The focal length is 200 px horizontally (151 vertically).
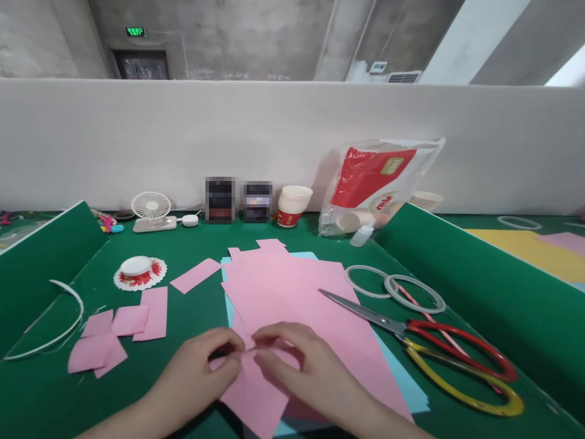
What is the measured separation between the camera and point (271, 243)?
497mm

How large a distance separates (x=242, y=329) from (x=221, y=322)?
36mm

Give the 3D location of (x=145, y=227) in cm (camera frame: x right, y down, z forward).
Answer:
(-38.1, 2.8, 43.5)

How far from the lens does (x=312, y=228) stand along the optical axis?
23.95 inches

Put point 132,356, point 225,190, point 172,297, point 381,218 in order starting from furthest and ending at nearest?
point 381,218 > point 225,190 > point 172,297 > point 132,356

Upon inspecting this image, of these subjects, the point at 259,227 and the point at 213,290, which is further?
the point at 259,227

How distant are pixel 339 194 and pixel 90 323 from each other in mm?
557

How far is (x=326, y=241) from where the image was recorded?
0.555m

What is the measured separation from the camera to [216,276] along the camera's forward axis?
0.360 metres

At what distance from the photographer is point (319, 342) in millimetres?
219

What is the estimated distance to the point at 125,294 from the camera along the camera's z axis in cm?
27.8

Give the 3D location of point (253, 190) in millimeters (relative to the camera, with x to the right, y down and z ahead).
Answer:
(-107, -110, 549)

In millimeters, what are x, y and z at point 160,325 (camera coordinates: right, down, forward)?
(-193, 214, 250)

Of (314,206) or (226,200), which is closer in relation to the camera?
(226,200)

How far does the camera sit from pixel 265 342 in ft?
0.789

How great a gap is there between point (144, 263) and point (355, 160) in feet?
1.599

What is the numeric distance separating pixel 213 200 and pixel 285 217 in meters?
0.216

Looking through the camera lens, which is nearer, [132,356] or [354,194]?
[132,356]

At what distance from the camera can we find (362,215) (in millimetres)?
574

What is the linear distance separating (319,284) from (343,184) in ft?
0.915

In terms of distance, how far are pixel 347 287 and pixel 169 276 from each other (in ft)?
1.126

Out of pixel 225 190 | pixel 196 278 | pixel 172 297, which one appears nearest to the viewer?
pixel 172 297

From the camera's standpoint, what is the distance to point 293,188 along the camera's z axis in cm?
50.7
